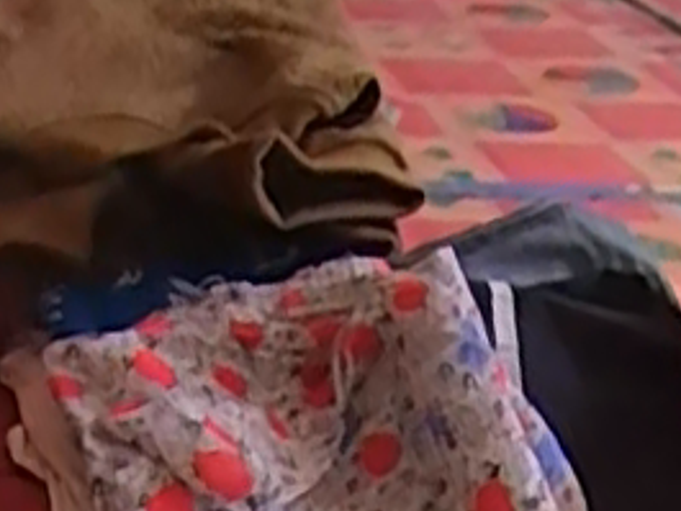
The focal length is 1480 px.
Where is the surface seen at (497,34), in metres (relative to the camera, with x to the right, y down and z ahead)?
(0.179, -0.255, 1.765)

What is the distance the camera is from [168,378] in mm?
663

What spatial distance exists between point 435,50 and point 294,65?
0.961 meters

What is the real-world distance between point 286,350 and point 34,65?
241mm

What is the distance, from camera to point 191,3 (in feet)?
3.033

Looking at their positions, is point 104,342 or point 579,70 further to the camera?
point 579,70

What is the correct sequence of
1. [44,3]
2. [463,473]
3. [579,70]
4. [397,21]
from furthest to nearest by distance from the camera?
1. [397,21]
2. [579,70]
3. [44,3]
4. [463,473]

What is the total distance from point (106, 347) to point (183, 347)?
0.125ft

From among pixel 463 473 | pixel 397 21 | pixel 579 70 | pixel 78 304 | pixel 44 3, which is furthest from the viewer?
pixel 397 21

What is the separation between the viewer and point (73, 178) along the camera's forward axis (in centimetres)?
80.0

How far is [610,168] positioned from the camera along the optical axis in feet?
4.570

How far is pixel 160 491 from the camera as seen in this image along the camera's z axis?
23.21 inches

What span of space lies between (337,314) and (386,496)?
0.087 meters

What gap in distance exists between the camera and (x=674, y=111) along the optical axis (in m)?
1.611

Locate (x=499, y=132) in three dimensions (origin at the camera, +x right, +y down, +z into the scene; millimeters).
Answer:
(154, -120, 1485)

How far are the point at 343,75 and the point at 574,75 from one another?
36.48 inches

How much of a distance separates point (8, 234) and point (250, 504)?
25.7 cm

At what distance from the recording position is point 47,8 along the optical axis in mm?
831

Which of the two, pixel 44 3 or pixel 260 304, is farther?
pixel 44 3

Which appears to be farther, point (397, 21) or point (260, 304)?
point (397, 21)

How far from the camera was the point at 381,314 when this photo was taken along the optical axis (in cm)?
66.4

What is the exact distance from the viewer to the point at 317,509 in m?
0.648

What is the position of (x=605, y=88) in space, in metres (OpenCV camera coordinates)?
(0.284, -0.180, 1.663)
